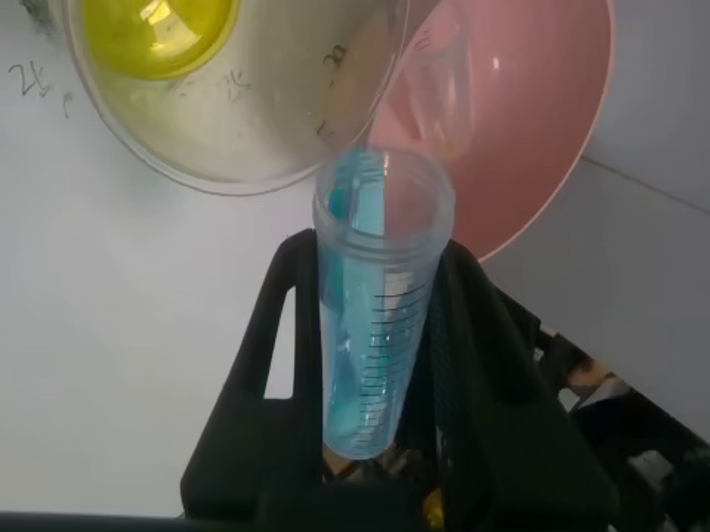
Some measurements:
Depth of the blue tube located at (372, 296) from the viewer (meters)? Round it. 0.11
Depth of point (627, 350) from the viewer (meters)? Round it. 0.54
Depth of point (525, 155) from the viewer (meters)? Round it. 0.28
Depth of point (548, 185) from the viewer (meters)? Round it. 0.28
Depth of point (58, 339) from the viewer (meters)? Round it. 0.23
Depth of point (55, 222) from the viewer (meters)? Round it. 0.20
